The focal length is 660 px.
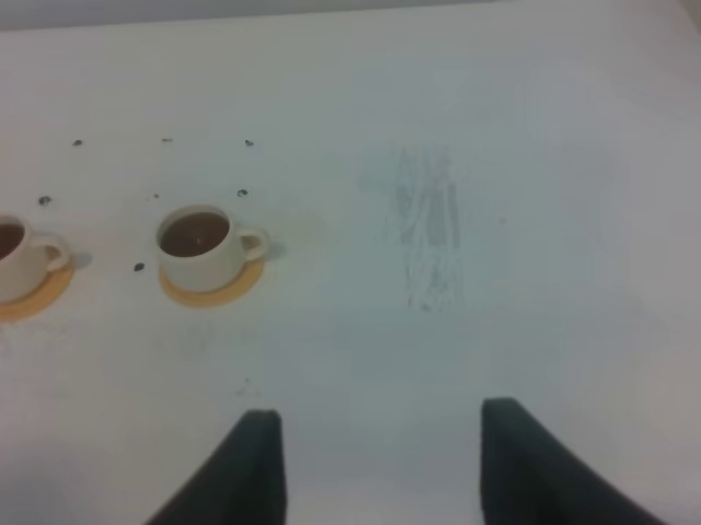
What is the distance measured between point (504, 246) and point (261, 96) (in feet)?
0.903

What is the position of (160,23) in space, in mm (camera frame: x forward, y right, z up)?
(710, -200, 260)

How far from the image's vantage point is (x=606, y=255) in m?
0.444

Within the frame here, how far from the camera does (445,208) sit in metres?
0.487

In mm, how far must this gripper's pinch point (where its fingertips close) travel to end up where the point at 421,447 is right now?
257

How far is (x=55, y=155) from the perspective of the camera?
56.8 cm

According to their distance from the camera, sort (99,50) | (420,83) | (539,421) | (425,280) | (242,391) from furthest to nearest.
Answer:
(99,50), (420,83), (425,280), (242,391), (539,421)

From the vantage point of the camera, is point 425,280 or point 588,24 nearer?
point 425,280

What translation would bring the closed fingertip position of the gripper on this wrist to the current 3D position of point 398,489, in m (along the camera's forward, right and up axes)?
(0.230, 0.022, -0.087)

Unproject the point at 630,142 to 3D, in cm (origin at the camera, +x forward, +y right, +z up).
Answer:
(51.7, 21.9, 9.7)

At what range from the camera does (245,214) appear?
0.501 meters

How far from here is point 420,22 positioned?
66.5 centimetres

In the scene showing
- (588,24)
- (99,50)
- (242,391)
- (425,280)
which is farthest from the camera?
(99,50)

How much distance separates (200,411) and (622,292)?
27.2cm

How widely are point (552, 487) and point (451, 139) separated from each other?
18.74 inches

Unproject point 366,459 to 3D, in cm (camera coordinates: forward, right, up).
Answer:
(36.2, 1.0, -10.6)

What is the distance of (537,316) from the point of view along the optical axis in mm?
416

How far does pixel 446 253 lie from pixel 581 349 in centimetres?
11.1

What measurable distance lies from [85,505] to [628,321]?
0.331 meters

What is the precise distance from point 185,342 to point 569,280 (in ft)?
0.828

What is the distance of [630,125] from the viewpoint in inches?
20.89

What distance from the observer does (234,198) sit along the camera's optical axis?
1.687 feet

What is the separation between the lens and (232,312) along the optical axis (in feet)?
1.444

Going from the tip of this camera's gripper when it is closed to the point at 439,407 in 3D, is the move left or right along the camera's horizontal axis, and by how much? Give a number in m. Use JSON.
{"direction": "right", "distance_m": 0.048}

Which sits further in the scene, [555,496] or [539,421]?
[539,421]

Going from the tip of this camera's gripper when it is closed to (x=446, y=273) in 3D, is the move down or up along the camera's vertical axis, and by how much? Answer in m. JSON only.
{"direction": "up", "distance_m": 0.026}

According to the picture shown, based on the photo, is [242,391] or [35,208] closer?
[242,391]
